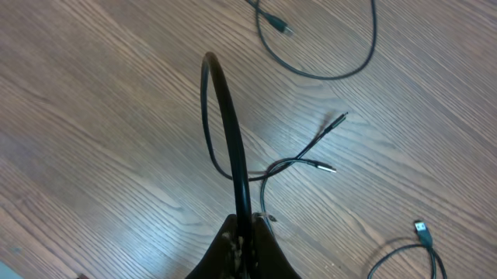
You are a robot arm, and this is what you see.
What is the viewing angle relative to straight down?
around 4 deg
